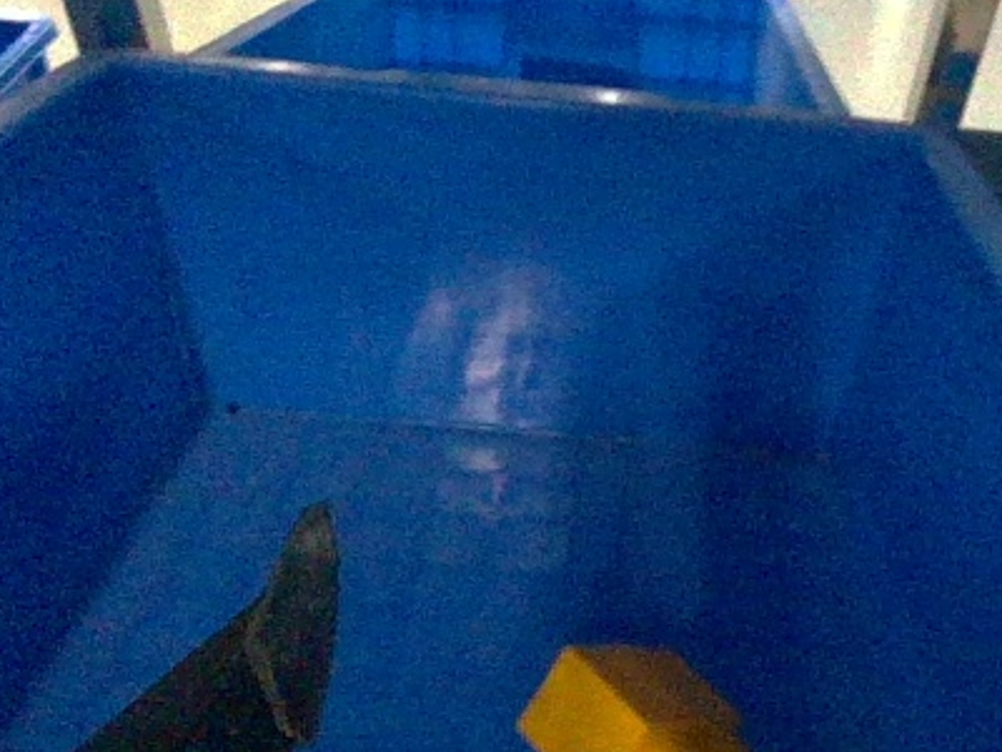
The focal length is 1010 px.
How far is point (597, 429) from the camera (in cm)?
49.1
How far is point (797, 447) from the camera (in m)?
0.49
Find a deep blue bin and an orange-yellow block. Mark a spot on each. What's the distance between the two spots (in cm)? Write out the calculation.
Deep blue bin: at (697, 41), depth ≈ 80.5 cm
Orange-yellow block: at (624, 723), depth ≈ 28.7 cm
Gap in the image plane ≈ 38.0 cm
Depth gap = 80.5 - 28.7 = 51.8 cm
Straight-line distance = √(gap in the image plane² + depth gap²) = √(38.0² + 51.8²) = 64.2 cm
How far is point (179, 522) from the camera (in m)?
0.43
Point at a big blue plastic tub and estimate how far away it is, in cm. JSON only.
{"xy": [732, 387], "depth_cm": 47.7}
